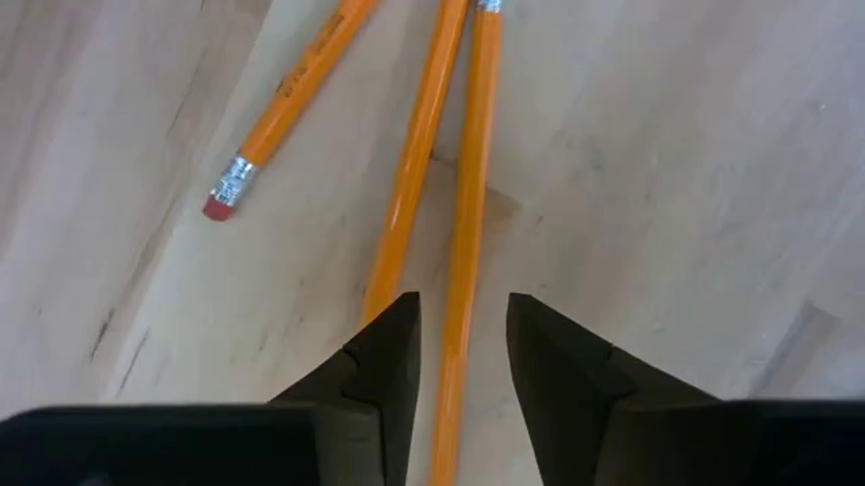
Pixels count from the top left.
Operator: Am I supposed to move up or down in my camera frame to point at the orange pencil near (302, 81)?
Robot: In the wrist camera image, pointing straight at the orange pencil near (302, 81) requires the gripper to move up.
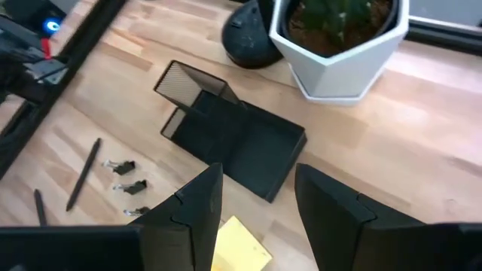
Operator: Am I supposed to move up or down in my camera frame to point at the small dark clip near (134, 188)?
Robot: In the wrist camera image, pointing straight at the small dark clip near (134, 188) requires the gripper to move down.
